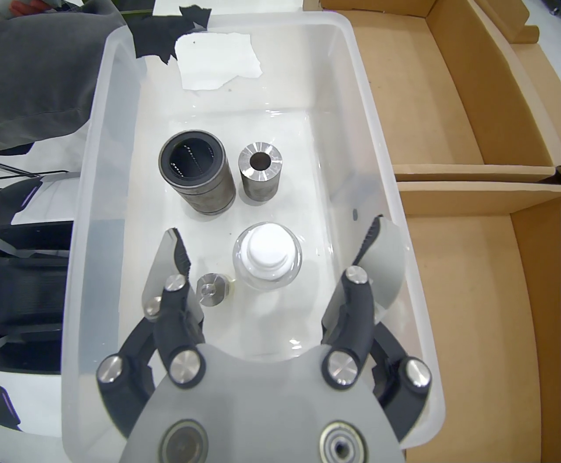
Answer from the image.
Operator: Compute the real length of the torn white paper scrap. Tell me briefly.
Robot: 7.1 cm or so.
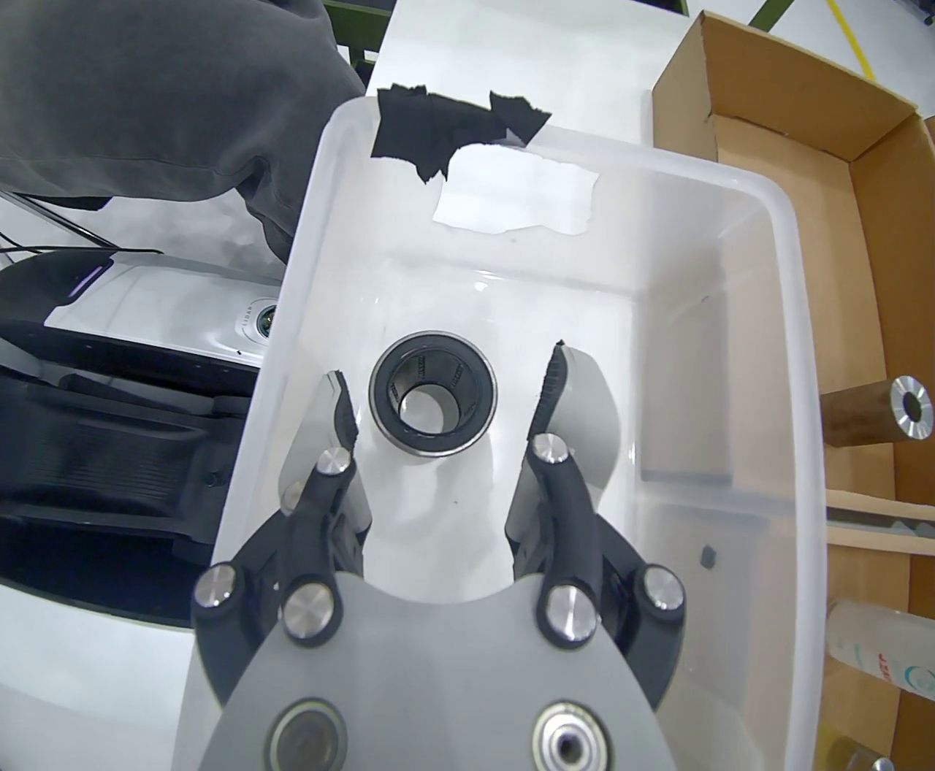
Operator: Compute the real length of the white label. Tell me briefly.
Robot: 7.0 cm or so.
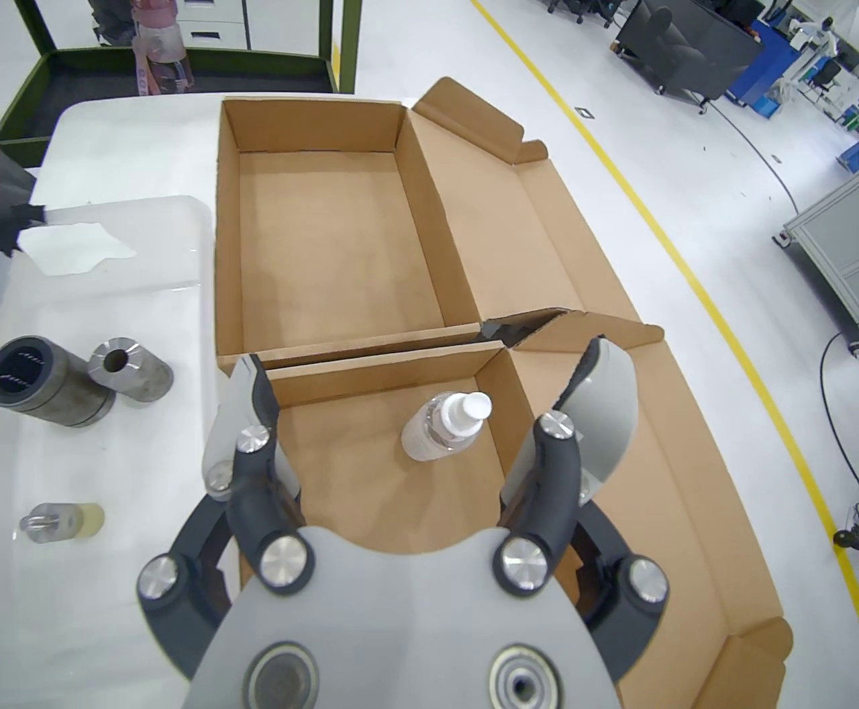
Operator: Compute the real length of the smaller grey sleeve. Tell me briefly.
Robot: 5.9 cm or so.
